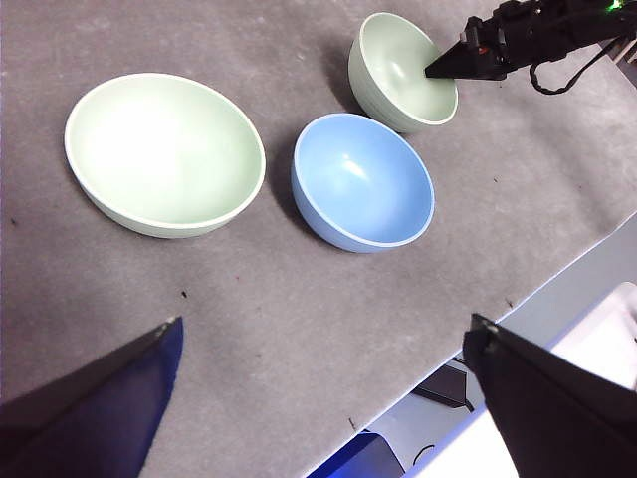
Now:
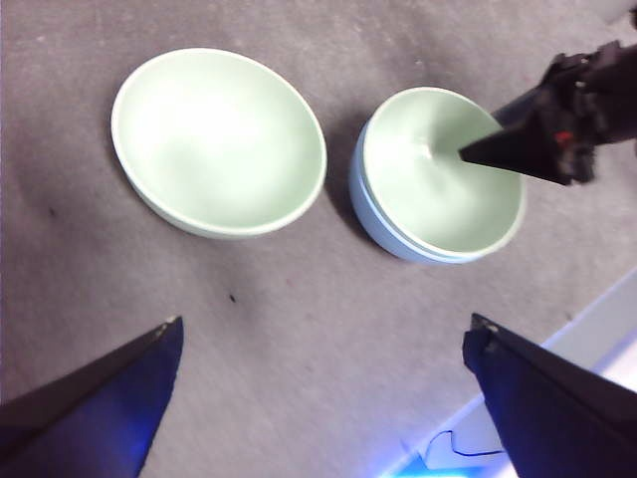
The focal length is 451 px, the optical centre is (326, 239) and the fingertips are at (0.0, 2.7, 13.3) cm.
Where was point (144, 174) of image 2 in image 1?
[98, 184]
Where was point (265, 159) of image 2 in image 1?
[212, 168]
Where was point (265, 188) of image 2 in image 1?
[212, 193]
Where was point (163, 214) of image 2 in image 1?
[117, 218]
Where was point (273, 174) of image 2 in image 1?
[219, 180]
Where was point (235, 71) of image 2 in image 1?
[178, 91]
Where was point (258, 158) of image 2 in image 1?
[205, 167]
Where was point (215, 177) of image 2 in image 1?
[166, 186]
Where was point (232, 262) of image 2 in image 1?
[184, 262]
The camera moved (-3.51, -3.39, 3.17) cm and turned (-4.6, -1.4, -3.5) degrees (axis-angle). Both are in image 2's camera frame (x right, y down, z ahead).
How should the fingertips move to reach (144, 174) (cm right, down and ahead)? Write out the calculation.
In image 1: (98, 184)
Lens distortion: small
With the camera's turn undone = (98, 184) rotated by (4.6, 1.4, 3.5) degrees = (113, 134)
Disparity in y = 134 - 174 = -40 px
Pixels from centre = 134 - 239 = -105 px
Depth = (focal length × move down - pixels from centre × move ahead) / disparity = (451 × (-3.39) - (-105) × 3.17) / (-40) = (-1528.89 - (-332.85)) / (-40) = -1196.04 / (-40) = 29.9 cm
Right of the camera = (x - centre x) × depth / focal length = (144 - 326) × 29.9 / 451 = -12.1 cm
Down from the camera = (y - centre y) × depth / focal length = (174 - 239) × 29.9 / 451 = -4.3 cm
From the fingertips = (right, down, depth) - fingertips = (-12.1, -4.3, 29.9) - (0.0, 2.7, 13.3) = (-12.1, -7.0, 16.6) cm
Between the fingers? no
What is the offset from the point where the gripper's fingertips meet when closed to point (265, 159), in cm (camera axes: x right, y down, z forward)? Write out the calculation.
In image 1: (212, 168)
Lens distortion: small
With the camera's turn undone = (212, 168) rotated by (4.6, 1.4, 3.5) degrees = (228, 124)
Disparity in x = 228 - 265 = -37 px
Pixels from centre = 228 - 326 = -98 px
Depth = (focal length × move right - pixels from centre × move ahead) / disparity = (451 × (-3.51) - (-98) × 3.17) / (-37) = (-1583.01 - (-310.66)) / (-37) = -1272.35 / (-37) = 34.4 cm
Right of the camera = (x - centre x) × depth / focal length = (265 - 326) × 34.4 / 451 = -4.7 cm
Down from the camera = (y - centre y) × depth / focal length = (159 - 239) × 34.4 / 451 = -6.1 cm
From the fingertips = (right, down, depth) - fingertips = (-4.7, -6.1, 34.4) - (0.0, 2.7, 13.3) = (-4.7, -8.8, 21.1) cm
Between the fingers? no
